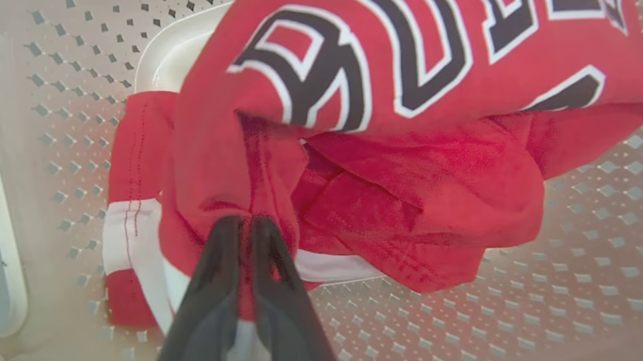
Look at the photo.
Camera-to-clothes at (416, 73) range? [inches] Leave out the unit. 4.3
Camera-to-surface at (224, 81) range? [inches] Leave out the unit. 3.9
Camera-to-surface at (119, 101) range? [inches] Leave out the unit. 8.2
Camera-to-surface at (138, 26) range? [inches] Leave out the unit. 8.0
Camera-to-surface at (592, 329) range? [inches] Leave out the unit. 7.1
